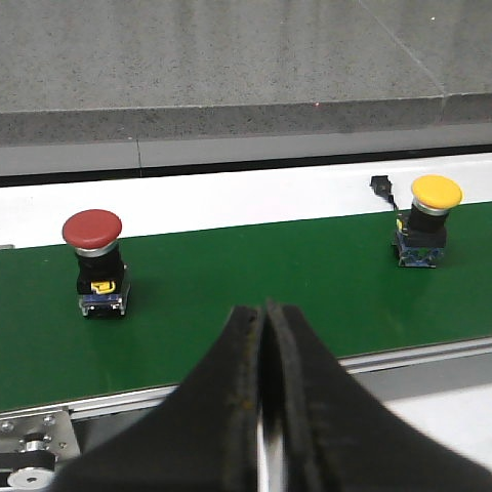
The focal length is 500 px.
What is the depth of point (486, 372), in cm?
43.4
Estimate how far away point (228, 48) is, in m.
0.683
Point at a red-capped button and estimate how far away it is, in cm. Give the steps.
Position in the image: (91, 230)
Opposite edges: (63, 229), (121, 229)
Size in the image = 121 − 63 = 58 px
Real size ≈ 3.7 cm
Distance = focal length × real size ÷ size in the image = 500 × 3.7 ÷ 58 = 31.9 cm
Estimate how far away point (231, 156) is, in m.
0.629
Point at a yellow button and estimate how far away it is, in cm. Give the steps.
Position in the image: (438, 192)
Opposite edges: (413, 192), (461, 192)
Size in the image = 461 − 413 = 48 px
Real size ≈ 3.7 cm
Distance = focal length × real size ÷ size in the image = 500 × 3.7 ÷ 48 = 38.5 cm
